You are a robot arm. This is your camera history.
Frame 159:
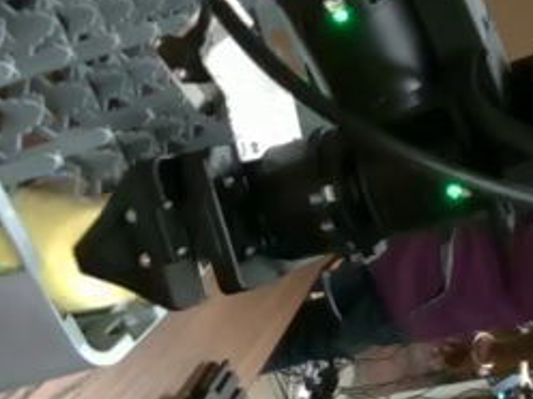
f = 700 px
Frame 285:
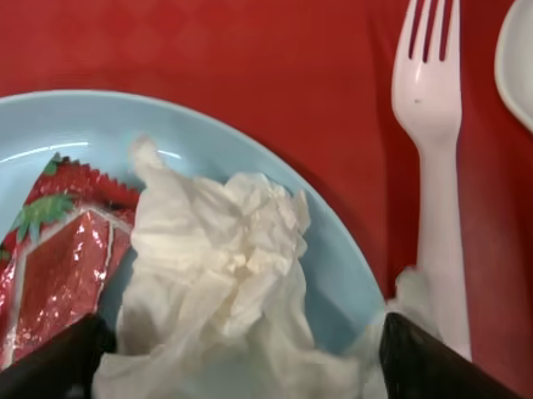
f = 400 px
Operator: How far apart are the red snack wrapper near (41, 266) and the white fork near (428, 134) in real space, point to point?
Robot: 13.4 cm
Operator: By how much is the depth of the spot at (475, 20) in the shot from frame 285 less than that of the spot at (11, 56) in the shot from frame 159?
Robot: 38.9 cm
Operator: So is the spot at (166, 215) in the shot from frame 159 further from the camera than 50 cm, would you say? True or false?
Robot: False
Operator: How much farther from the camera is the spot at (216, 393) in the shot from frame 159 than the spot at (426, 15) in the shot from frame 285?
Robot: 47.0 cm
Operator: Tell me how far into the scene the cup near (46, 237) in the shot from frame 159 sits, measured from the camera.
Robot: 41.9 cm
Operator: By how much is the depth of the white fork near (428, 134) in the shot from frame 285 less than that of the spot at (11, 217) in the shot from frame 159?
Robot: 23.4 cm
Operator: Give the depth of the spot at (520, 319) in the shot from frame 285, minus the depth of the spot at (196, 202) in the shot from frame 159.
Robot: -16.9 cm
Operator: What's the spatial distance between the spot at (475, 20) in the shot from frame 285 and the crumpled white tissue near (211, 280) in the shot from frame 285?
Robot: 14.3 cm
